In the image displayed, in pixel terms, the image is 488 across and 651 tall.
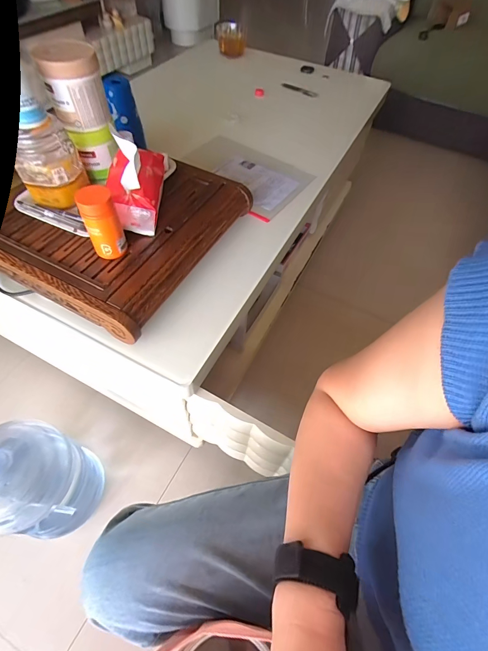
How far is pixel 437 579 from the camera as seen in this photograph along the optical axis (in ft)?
0.641

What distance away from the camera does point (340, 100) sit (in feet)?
3.983

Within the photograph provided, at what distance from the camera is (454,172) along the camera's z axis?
1533 millimetres

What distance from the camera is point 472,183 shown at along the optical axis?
150.4 centimetres

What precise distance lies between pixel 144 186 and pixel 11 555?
830 millimetres

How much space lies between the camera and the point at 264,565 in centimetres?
39.1

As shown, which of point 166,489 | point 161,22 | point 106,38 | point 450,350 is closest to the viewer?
point 450,350

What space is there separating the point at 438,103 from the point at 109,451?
2082mm

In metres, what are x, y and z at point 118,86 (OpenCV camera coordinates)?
(-0.262, -0.499, 0.687)

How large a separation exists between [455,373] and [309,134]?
1384 mm

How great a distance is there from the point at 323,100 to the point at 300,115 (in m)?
0.094

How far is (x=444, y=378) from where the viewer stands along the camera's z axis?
0.659ft

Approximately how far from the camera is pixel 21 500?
1.907 feet

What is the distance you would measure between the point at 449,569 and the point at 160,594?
323 millimetres

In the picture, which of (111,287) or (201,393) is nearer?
(111,287)

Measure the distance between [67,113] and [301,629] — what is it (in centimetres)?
71.5

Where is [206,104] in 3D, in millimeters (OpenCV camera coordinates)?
(-144, -858, 1279)

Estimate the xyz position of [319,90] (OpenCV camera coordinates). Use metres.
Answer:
(0.279, -0.868, 1.214)

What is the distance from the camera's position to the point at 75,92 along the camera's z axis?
520 mm

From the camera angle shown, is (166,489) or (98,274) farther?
(166,489)

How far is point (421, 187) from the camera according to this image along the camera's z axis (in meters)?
1.545

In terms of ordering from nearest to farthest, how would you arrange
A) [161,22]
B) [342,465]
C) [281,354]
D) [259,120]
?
[342,465] < [281,354] < [259,120] < [161,22]

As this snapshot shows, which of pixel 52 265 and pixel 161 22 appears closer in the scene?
pixel 52 265
